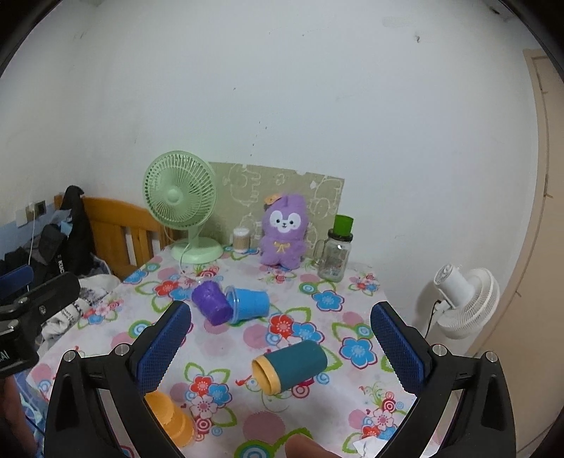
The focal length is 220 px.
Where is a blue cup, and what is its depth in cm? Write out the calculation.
Position in the image: (249, 305)
Edge pixels: (246, 288), (250, 320)
Size in the image = sqrt((250 - 246)^2 + (320 - 288)^2) = 32 px
True size ≈ 6.4 cm
Distance = focal length * true size / size in the image = 220 * 6.4 / 32 = 44.0 cm
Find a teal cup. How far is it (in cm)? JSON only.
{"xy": [291, 366], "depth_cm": 27.8}
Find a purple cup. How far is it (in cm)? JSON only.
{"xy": [212, 303], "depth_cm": 38.6}
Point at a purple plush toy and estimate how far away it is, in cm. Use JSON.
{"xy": [284, 231], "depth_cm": 62.8}
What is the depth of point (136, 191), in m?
0.723
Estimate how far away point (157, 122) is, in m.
0.618
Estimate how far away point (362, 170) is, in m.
0.630
